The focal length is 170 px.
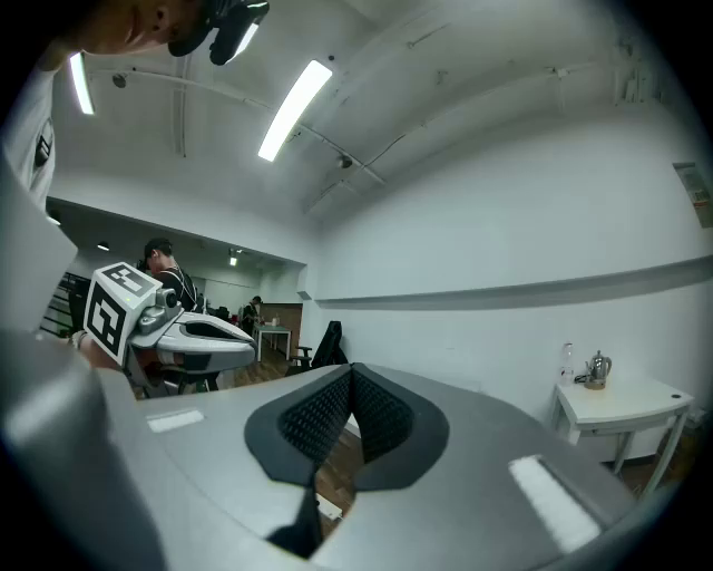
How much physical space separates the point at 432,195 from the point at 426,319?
1.267 metres

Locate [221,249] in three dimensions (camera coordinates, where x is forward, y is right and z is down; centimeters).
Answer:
(527.1, -509.6, -132.8)

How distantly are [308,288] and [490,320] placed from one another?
105.97 inches

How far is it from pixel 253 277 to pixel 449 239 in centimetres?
679.2

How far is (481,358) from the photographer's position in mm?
1096

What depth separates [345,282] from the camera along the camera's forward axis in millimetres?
2356

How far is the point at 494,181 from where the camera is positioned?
1.087m

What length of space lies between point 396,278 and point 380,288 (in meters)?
0.224

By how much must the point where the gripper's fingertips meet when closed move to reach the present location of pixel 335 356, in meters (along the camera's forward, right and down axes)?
(2.033, -0.270, 0.907)

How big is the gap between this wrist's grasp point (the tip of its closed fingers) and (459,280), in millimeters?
1419

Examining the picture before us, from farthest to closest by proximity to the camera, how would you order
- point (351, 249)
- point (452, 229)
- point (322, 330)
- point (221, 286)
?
point (221, 286) > point (322, 330) > point (351, 249) > point (452, 229)

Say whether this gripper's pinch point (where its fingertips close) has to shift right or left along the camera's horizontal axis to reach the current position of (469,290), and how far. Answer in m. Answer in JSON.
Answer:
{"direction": "right", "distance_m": 0.898}

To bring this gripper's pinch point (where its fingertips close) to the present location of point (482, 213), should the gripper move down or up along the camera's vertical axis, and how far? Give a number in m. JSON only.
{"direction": "up", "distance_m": 0.648}

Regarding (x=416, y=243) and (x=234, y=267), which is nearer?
(x=416, y=243)

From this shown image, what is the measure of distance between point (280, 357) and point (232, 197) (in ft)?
11.353

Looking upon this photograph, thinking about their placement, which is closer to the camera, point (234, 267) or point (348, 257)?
point (348, 257)

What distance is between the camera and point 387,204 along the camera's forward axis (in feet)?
6.653

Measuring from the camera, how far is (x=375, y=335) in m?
1.962

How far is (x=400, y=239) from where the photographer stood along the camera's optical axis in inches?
69.98

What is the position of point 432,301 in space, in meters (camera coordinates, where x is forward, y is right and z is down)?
(1.522, 0.727, 0.164)

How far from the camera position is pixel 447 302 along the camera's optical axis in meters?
1.416

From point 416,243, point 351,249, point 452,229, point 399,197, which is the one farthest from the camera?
point 351,249

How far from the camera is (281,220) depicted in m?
2.734

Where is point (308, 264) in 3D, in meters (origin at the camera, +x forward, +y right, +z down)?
(3.023, -0.896, -0.363)

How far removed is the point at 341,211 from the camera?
9.342ft

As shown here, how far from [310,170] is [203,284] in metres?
5.840

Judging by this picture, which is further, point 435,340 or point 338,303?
point 338,303
